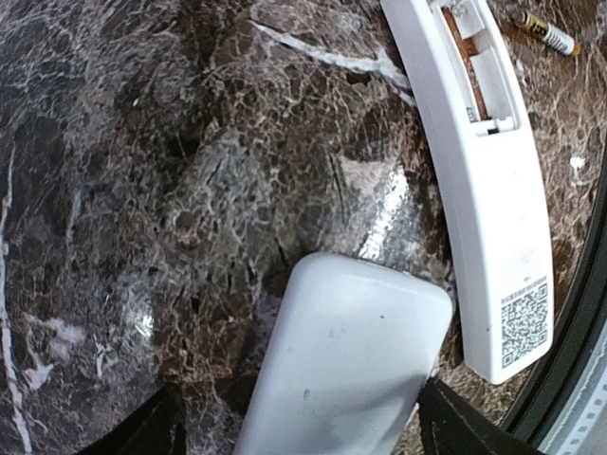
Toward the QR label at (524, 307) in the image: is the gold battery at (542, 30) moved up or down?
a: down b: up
a

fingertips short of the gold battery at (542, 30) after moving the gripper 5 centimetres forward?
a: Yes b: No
a

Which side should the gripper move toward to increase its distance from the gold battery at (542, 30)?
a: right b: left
b

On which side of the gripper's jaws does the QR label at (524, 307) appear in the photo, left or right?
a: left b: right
b

